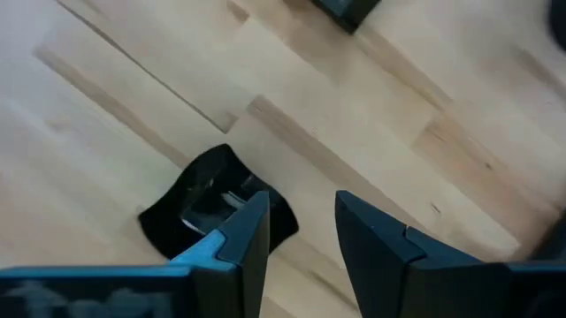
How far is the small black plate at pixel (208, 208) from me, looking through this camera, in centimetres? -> 21.2
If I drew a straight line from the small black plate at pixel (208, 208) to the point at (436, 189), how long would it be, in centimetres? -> 19.1
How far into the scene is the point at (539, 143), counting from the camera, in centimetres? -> 25.0
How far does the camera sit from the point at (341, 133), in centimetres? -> 24.0
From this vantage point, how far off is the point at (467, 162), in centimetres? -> 24.8
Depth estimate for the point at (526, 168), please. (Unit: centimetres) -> 25.1
